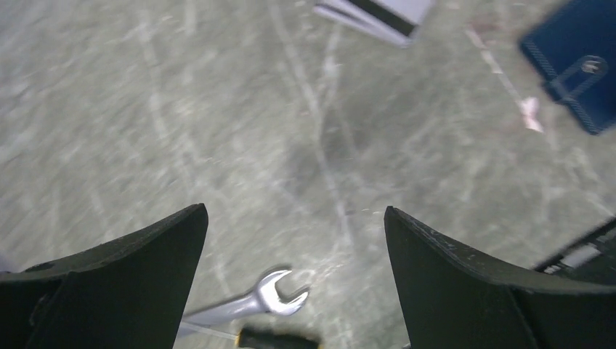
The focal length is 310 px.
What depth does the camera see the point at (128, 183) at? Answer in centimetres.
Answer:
30.9
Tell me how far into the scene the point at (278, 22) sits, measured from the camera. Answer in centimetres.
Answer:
27.8
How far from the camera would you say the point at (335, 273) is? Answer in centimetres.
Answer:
30.7
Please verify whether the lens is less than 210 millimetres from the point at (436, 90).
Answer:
No
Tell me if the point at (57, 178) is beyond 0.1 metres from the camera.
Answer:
Yes
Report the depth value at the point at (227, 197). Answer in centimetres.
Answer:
30.4
